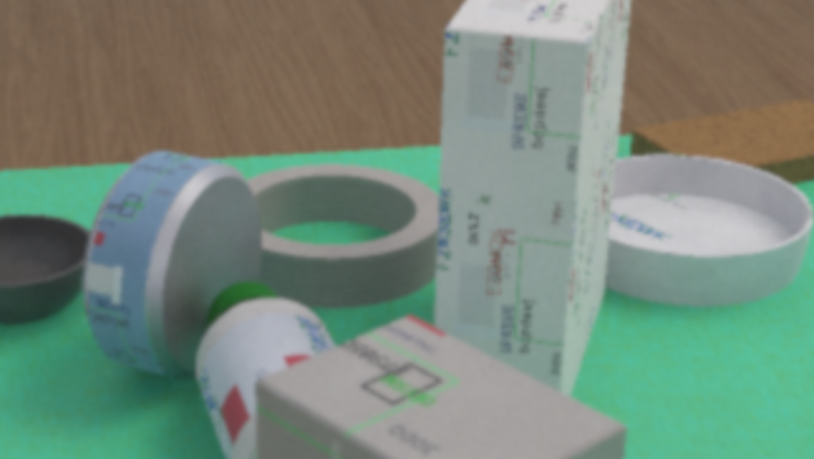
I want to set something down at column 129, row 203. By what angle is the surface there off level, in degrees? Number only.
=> 34
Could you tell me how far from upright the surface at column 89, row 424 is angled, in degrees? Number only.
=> 90
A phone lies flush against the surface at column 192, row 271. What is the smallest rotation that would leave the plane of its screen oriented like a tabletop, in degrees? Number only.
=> 90
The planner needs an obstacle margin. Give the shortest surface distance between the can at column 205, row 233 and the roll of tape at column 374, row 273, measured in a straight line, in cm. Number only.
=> 2.2
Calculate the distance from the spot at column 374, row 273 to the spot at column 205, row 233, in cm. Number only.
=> 10.1
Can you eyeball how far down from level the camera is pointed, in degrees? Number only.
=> 25
